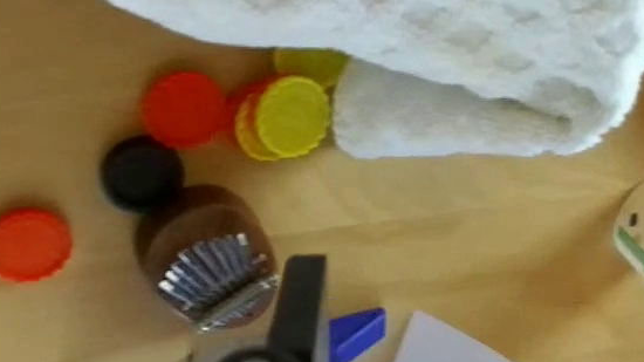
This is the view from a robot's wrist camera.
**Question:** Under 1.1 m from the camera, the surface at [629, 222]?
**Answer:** Yep.

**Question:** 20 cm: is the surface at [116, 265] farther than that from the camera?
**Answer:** Yep.

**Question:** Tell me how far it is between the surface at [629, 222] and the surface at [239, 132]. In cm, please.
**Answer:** The distance is about 25 cm.

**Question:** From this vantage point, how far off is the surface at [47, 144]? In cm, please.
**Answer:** The camera is 34 cm from the surface at [47, 144].

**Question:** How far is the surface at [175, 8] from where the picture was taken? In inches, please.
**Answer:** Close to 10 in.

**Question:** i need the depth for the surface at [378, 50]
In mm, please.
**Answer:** Close to 283 mm.

